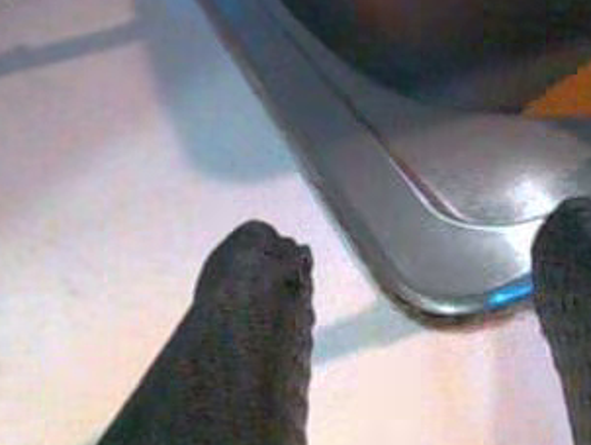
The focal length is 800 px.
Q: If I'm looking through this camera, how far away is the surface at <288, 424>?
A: 7.9 centimeters
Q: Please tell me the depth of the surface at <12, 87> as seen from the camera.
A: 37.3 centimeters
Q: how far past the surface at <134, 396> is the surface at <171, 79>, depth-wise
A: 25.8 centimeters
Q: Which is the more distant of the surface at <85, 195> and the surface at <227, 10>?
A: The surface at <227, 10>
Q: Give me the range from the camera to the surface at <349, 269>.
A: 20.7 centimeters
